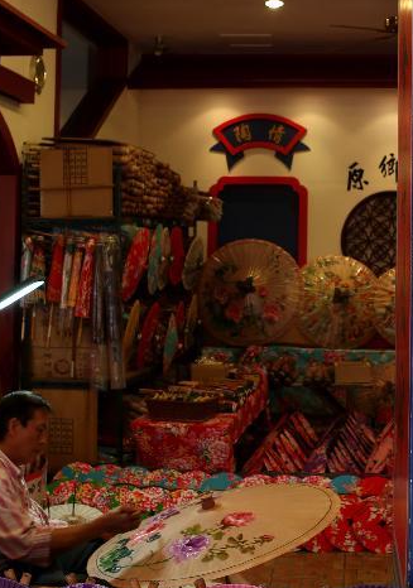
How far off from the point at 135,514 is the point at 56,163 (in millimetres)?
3710

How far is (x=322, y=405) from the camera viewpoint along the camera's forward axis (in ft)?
30.2

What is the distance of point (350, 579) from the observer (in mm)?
4864

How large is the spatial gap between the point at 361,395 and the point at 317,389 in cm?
50

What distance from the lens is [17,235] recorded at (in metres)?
6.79

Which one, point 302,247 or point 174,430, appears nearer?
point 174,430

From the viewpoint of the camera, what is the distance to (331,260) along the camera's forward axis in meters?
9.49

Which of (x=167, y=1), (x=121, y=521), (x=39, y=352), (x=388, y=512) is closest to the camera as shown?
(x=121, y=521)

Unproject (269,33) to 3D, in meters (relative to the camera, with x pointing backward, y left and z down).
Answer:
(-9.00, -0.58, -2.39)

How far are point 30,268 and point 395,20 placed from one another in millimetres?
3298

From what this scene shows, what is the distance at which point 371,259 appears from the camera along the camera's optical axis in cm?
985

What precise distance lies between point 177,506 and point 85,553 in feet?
5.21

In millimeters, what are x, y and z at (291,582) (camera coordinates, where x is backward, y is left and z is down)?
(-4868, -422, 1438)

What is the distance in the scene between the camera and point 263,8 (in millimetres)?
8124

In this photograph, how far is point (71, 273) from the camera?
6530 mm

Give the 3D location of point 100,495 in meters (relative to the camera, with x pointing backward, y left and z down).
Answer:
(-5.86, 0.63, 1.20)

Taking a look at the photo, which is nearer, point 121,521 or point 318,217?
point 121,521

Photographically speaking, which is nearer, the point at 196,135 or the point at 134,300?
the point at 134,300

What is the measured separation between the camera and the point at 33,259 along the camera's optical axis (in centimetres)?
656

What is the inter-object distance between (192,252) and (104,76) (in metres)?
1.92

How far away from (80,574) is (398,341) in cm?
185

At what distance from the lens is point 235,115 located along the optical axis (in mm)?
10008

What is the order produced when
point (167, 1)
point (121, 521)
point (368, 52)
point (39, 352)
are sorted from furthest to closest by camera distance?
point (368, 52)
point (167, 1)
point (39, 352)
point (121, 521)
